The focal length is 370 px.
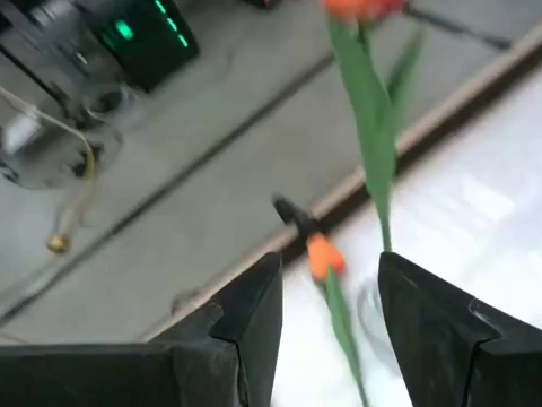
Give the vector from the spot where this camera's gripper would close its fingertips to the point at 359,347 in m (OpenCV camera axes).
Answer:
(0.068, 0.120, 0.239)

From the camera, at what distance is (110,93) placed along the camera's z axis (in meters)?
2.568

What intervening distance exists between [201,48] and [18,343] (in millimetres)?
2001

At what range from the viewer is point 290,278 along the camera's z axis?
1.373 feet

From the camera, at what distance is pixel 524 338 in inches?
2.17

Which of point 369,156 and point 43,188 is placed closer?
point 369,156

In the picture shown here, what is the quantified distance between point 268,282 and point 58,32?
2733 mm

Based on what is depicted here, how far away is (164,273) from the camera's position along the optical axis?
1.624m

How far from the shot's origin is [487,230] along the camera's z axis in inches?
14.04

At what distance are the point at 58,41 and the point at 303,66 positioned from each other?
1.511m

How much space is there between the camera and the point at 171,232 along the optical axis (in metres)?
1.738

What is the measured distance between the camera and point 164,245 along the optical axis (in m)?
1.710

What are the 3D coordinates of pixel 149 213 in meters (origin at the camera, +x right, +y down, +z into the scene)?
(-0.601, 0.049, 1.866)

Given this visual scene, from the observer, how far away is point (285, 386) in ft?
1.179

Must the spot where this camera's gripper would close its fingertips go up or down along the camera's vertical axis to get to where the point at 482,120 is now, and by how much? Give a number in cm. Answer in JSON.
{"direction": "up", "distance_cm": 12.1}

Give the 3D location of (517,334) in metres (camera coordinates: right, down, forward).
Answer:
(0.041, 0.022, 0.057)

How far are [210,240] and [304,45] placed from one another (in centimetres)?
125.5

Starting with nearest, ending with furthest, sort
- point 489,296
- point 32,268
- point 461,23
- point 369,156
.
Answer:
point 369,156 → point 489,296 → point 461,23 → point 32,268

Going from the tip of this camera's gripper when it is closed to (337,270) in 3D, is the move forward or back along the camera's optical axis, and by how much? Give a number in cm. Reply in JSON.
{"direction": "forward", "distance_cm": 27.4}

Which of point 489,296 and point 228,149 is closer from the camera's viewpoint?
point 489,296

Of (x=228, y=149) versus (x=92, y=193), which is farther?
(x=92, y=193)

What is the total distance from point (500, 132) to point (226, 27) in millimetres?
2496

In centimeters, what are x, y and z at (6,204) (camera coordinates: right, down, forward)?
(-169.3, 0.5, 245.1)

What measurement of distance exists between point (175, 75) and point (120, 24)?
422 millimetres

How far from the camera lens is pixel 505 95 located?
0.430 metres

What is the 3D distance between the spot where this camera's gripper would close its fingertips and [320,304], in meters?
0.295

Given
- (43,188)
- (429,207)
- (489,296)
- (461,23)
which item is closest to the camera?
(489,296)
